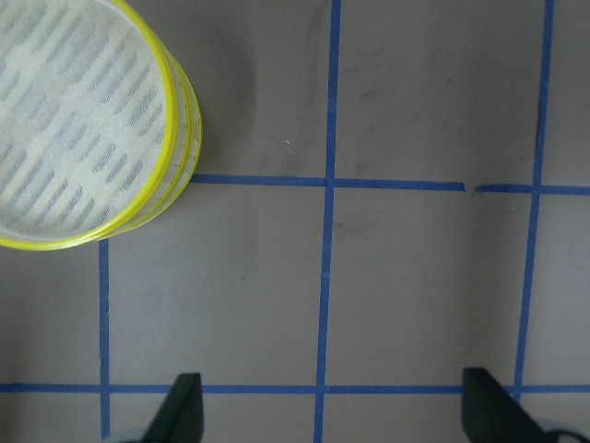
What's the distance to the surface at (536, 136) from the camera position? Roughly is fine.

approximately 48 centimetres

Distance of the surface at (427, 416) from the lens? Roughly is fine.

approximately 50 centimetres

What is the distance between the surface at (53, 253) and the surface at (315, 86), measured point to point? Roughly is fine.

approximately 34 centimetres

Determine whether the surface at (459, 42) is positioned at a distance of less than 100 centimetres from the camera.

yes

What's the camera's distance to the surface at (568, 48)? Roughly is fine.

approximately 47 centimetres

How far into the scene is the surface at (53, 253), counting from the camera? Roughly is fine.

approximately 46 centimetres

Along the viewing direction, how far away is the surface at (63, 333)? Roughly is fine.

approximately 47 centimetres

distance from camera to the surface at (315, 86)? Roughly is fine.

approximately 46 centimetres

